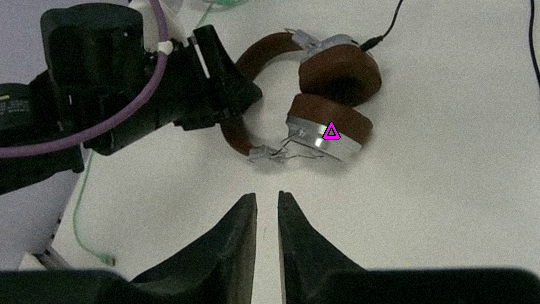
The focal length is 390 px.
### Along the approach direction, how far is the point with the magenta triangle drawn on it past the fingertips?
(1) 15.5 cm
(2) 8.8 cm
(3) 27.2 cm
(1) 15.5 cm

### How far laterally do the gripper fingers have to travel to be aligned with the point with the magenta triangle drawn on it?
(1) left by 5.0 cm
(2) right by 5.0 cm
(2) right by 5.0 cm

